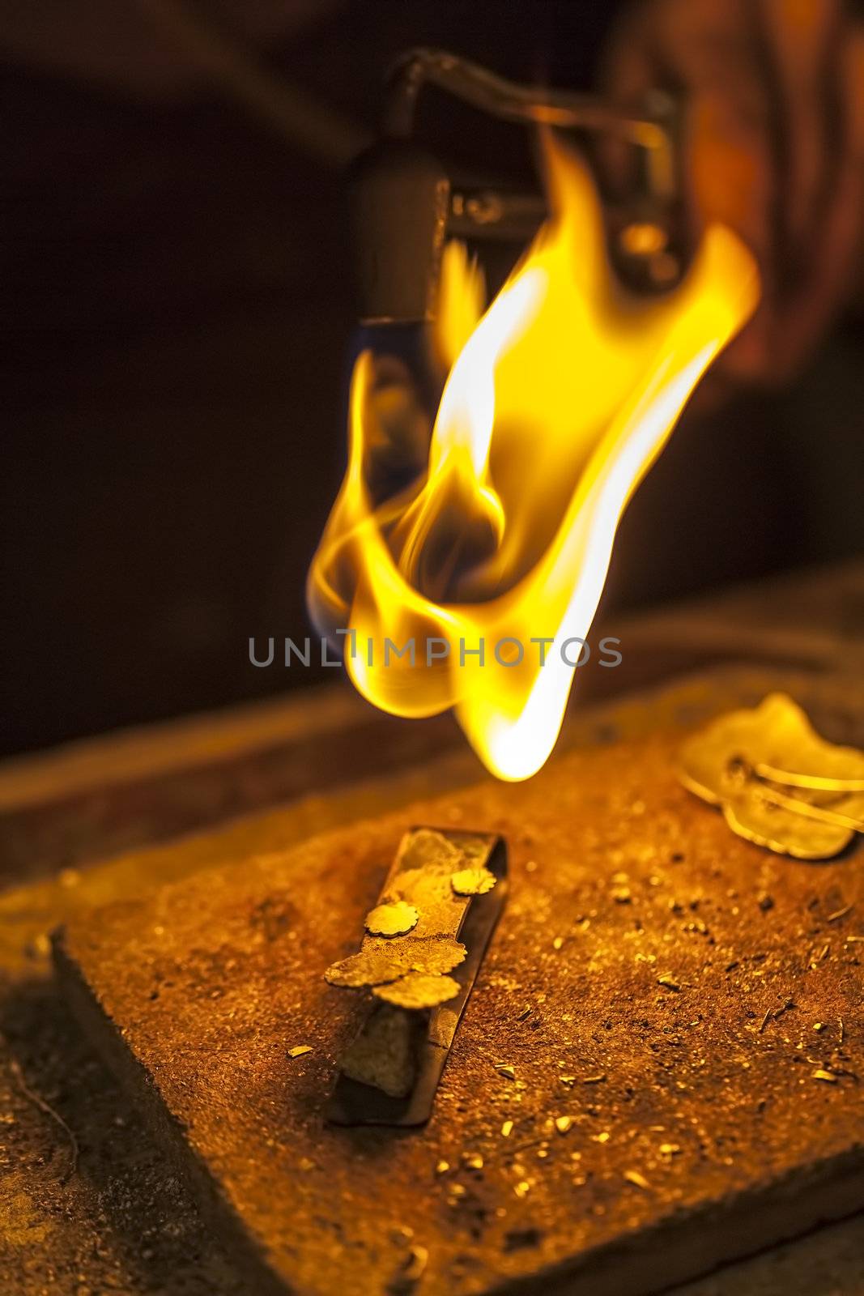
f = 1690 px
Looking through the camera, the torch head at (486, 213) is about twenty-seven centimetres away.
